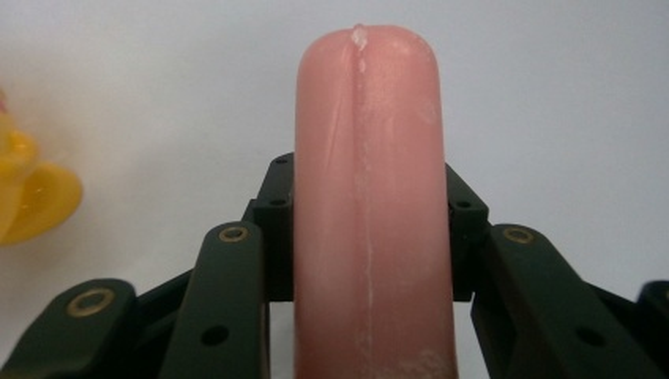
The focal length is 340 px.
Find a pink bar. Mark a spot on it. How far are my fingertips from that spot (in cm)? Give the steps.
Where the fingertips would meet: at (349, 174), depth ≈ 10.8 cm
Pink bar: at (373, 255), depth ≈ 6.8 cm
Forward = object depth - fingertip depth = 6.8 - 10.8 = -4.0 cm
Right of the fingertips ≈ 0.3 cm
Down from the fingertips ≈ 1.8 cm
Distance = √(forward² + right² + down²) = √((-4.0)² + 0.3² + 1.8²) = 4.4 cm
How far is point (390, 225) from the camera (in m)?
0.07
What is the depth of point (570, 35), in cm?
20.3
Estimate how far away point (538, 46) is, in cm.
19.9
